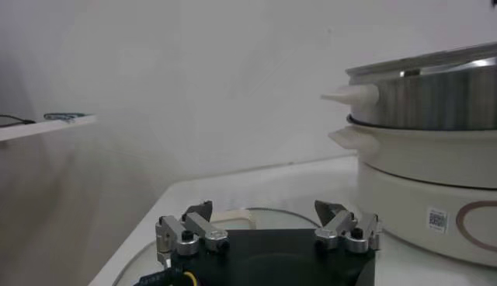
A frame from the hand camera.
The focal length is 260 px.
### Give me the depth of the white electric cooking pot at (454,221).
25.2 centimetres

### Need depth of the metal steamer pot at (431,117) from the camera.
24.7 centimetres

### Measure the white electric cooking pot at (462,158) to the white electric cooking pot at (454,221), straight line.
6.6 centimetres

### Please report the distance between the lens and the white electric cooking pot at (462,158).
23.6 centimetres

